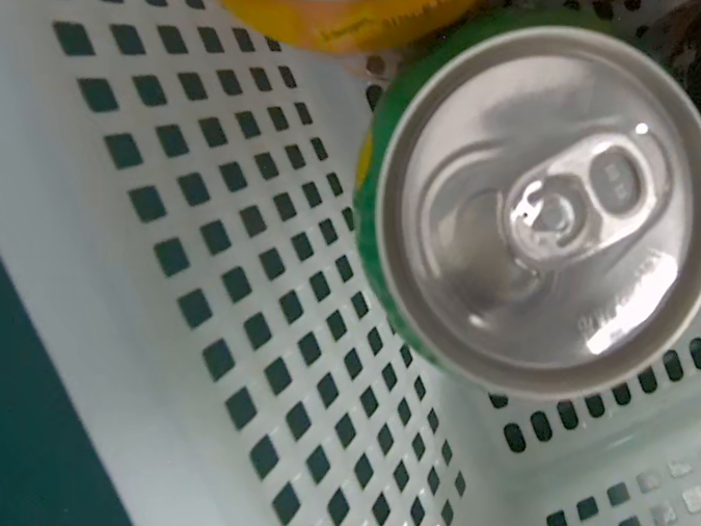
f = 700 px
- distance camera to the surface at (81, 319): 139mm
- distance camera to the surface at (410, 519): 188mm
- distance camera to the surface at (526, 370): 108mm
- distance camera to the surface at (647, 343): 103mm
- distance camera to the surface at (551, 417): 224mm
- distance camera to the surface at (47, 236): 137mm
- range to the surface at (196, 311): 156mm
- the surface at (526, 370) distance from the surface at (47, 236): 84mm
